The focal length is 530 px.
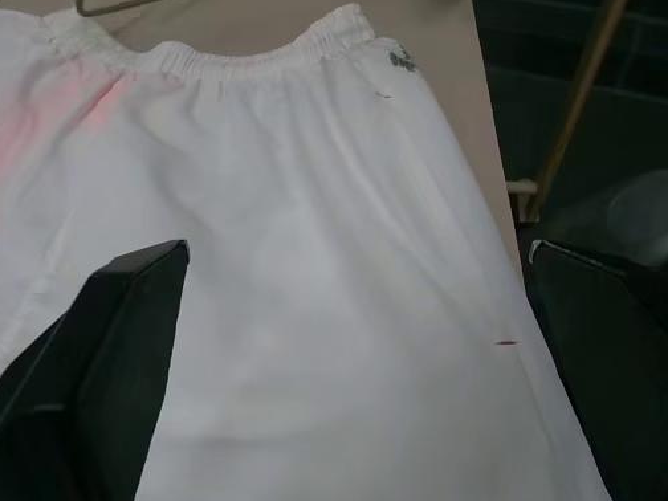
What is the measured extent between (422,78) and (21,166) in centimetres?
21.8

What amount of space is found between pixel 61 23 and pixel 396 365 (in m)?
0.306

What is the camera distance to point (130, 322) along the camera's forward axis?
0.074 metres

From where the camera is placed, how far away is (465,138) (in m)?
0.279

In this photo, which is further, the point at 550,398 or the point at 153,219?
the point at 153,219

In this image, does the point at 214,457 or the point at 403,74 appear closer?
the point at 214,457

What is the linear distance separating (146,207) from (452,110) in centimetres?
17.3

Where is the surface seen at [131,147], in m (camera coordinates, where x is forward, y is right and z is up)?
(0.271, -0.108, 0.055)

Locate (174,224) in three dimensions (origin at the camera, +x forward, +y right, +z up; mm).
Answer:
(243, -76, 12)

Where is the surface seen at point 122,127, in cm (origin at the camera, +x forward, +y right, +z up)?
(28.0, -11.7, 6.8)

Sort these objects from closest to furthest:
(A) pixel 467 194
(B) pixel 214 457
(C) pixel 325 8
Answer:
(B) pixel 214 457 → (A) pixel 467 194 → (C) pixel 325 8

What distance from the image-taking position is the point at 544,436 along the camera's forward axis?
0.596 ft

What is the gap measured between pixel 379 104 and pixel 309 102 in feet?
0.141

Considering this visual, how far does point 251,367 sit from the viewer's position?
0.672 ft

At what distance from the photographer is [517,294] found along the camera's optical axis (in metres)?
0.217

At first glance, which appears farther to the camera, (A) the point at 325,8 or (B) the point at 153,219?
(A) the point at 325,8

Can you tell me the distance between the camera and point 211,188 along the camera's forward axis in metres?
0.255

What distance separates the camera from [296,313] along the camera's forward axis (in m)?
0.217

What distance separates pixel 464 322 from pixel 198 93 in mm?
196

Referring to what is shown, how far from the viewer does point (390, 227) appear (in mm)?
238

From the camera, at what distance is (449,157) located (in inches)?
9.81

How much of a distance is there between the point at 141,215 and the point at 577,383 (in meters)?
0.207

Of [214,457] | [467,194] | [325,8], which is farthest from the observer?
[325,8]
